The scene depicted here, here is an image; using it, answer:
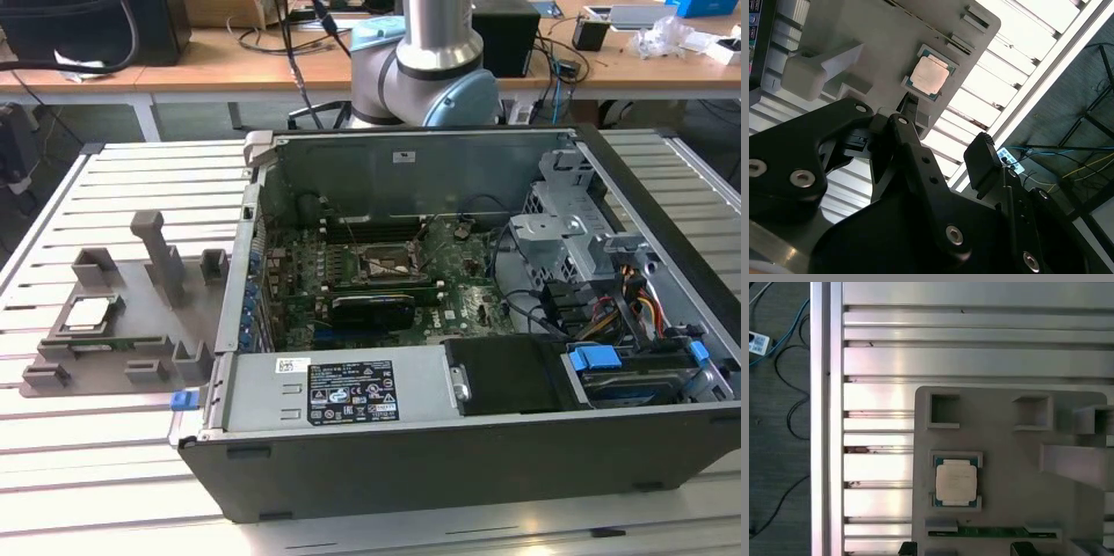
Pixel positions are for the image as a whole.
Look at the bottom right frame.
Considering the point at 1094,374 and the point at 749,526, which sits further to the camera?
the point at 749,526

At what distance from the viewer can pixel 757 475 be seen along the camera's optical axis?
1.170 m

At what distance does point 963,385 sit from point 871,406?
106 millimetres

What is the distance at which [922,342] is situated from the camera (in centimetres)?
34.9

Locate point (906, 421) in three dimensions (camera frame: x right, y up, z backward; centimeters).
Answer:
(-2.8, -0.3, -34.3)

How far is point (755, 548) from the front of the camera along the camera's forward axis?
3.811ft

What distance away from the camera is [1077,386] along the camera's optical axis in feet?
1.123

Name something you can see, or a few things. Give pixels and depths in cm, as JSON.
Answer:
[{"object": "cpu", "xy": [956, 481], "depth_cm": 31.8}, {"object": "holder", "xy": [1008, 448], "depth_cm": 33.3}, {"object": "green memory stick", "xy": [994, 531], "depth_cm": 32.2}]

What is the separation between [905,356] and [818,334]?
3.91 inches

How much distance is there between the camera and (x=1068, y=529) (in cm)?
32.8

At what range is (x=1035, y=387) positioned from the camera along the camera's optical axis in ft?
1.128

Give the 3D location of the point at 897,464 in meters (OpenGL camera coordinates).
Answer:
(-0.037, -0.051, -0.341)

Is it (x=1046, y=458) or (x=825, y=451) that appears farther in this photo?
(x=825, y=451)

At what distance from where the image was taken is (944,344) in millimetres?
349

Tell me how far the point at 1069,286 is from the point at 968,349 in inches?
5.40

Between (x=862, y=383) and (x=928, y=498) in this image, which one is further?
(x=862, y=383)

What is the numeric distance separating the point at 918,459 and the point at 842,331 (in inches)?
6.57

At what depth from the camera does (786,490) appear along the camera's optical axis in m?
1.165
